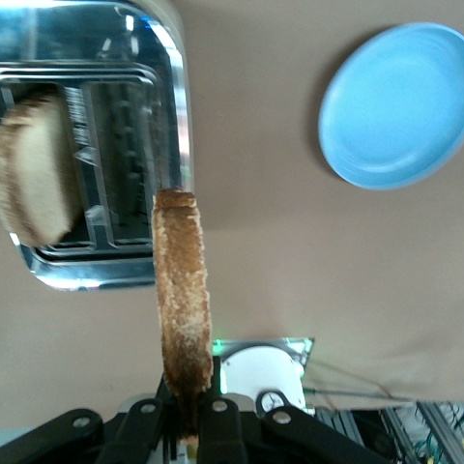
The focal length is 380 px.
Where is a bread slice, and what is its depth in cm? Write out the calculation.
Location: (33, 186)
Opposite edges: (22, 101), (40, 245)
Span in pixels = sqrt((40 - 22)^2 + (245 - 101)^2) = 145 px
True span: about 10.2 cm
Depth = focal length * true span / span in pixels = 380 * 10.2 / 145 = 26.7 cm
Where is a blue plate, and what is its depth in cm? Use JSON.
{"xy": [402, 103], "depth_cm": 46.1}
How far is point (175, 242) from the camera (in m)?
0.120
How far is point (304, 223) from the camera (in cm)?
55.9
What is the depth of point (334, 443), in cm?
9.7
